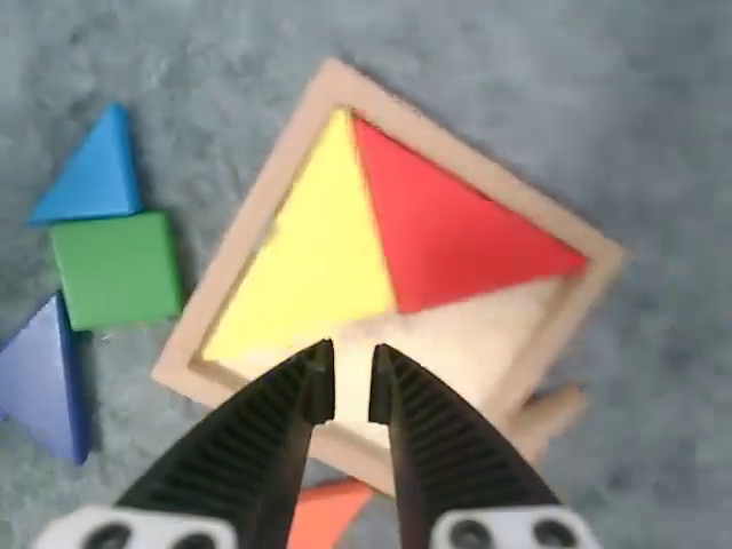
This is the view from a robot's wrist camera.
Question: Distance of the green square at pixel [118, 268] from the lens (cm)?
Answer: 16.7 cm

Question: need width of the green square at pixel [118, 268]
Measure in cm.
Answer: 3.5 cm

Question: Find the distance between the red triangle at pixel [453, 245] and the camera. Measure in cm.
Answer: 17.0 cm

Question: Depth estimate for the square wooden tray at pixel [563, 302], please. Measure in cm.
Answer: 18.2 cm

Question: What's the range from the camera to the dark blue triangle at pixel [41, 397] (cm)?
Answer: 17.7 cm

